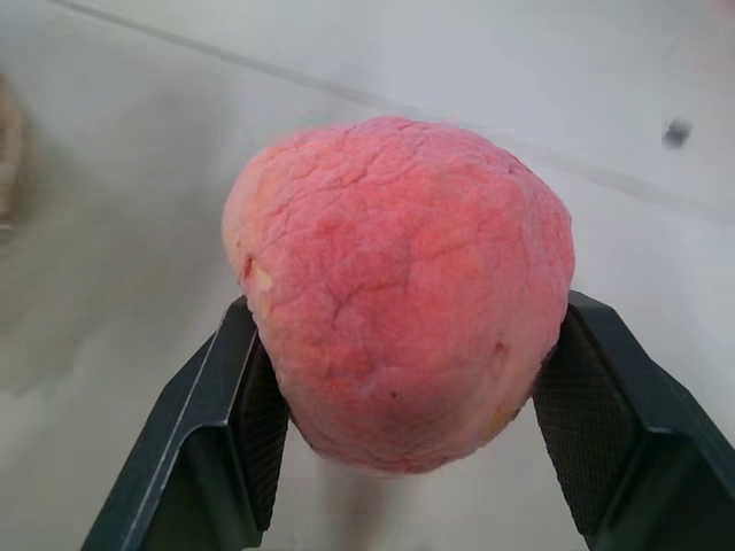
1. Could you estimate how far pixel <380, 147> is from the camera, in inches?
The camera is 2.8 inches from pixel <380, 147>.
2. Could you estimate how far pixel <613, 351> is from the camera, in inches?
The camera is 2.6 inches from pixel <613, 351>.
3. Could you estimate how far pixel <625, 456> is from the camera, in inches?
The camera is 2.4 inches from pixel <625, 456>.
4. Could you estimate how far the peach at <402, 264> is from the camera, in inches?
The camera is 2.3 inches from the peach at <402, 264>.
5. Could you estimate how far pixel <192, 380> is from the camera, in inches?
The camera is 2.5 inches from pixel <192, 380>.
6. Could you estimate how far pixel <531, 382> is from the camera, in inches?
The camera is 2.7 inches from pixel <531, 382>.
